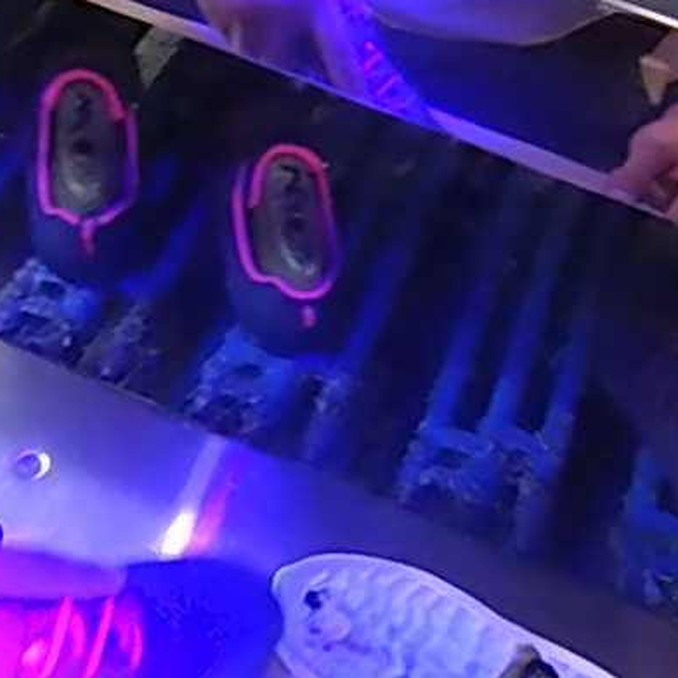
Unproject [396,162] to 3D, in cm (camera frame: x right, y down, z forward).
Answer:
(4.6, -14.3, 81.3)

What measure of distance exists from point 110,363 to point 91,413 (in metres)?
0.060

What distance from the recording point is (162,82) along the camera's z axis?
78.5 cm

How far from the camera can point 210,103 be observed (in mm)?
761

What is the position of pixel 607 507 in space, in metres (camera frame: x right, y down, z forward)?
(0.173, 0.108, 0.662)

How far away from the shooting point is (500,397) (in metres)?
0.690

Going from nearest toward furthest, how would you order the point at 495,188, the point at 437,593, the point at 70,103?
the point at 437,593
the point at 70,103
the point at 495,188

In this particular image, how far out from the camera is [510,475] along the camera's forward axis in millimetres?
659

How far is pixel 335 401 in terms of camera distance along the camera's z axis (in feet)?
2.205

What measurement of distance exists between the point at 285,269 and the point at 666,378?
0.259 meters

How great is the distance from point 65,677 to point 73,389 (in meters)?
0.220

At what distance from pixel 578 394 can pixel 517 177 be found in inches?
7.34

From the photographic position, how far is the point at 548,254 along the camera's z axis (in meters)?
0.771

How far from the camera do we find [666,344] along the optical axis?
685mm

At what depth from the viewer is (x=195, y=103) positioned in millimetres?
768

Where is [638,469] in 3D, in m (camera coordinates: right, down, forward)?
(0.201, 0.086, 0.686)

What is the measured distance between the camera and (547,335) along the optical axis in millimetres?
733

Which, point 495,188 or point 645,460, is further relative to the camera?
point 495,188

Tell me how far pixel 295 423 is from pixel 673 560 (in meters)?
0.253

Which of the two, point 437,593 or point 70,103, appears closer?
point 437,593

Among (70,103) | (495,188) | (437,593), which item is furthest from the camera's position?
(495,188)

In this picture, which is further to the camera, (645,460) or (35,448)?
(645,460)

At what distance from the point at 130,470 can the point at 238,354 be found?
116 millimetres
